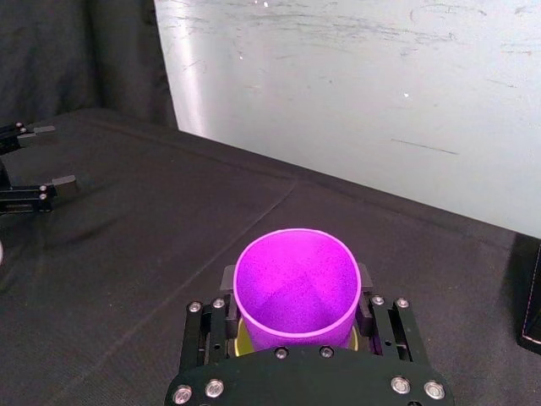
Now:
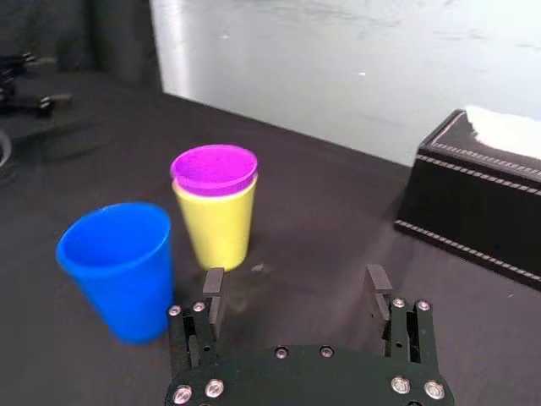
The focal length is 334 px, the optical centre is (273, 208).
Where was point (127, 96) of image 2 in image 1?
[138, 141]
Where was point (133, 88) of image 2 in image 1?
[144, 128]
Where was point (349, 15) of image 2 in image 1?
[390, 30]
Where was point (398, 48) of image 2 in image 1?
[453, 66]
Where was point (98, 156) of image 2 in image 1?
[111, 237]
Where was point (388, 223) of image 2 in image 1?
[507, 335]
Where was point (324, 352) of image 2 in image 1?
on the gripper
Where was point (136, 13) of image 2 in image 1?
[142, 41]
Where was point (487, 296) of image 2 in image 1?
out of view
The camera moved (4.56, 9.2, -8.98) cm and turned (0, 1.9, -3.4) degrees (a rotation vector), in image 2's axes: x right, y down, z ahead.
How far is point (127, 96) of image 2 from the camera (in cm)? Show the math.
Same point in image 1: (138, 141)
Lens distortion: small
Without the rotation = (138, 141) rotated by (0, -1.9, 3.4) degrees = (129, 132)
Shift in y = 132 - 96 = 36 px
Pixels from centre = 132 - 208 = -76 px
Depth = (focal length × move down - pixels from centre × move ahead) / shift = (334 × 9.2 - (-76) × (-8.98)) / 36 = (3072.8 - 682.48) / 36 = 2390.32 / 36 = 66.4 cm
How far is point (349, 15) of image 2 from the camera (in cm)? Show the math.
Same point in image 1: (390, 30)
Lens distortion: small
Without the rotation = (390, 30) rotated by (0, -1.9, 3.4) degrees = (388, 39)
Shift in x = 388 - 349 = 39 px
Pixels from centre = 388 - 273 = 115 px
Depth = (focal length × move right - pixels from centre × move ahead) / shift = (334 × 4.56 - 115 × (-8.98)) / 39 = (1523.04 - (-1032.7)) / 39 = 2555.74 / 39 = 65.5 cm
